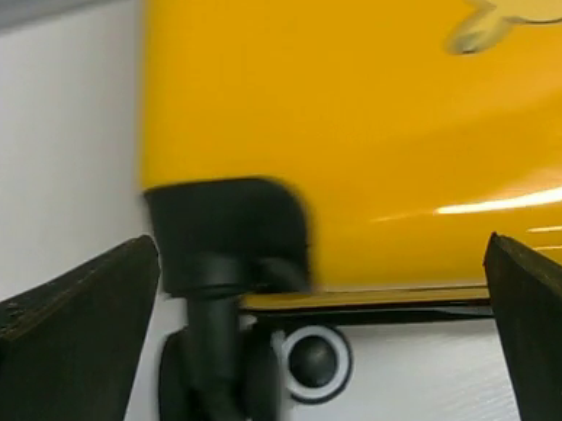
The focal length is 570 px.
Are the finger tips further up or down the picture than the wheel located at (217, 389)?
In the picture, the finger tips appear further up.

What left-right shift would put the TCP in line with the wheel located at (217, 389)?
4.0 cm to the left, more or less.

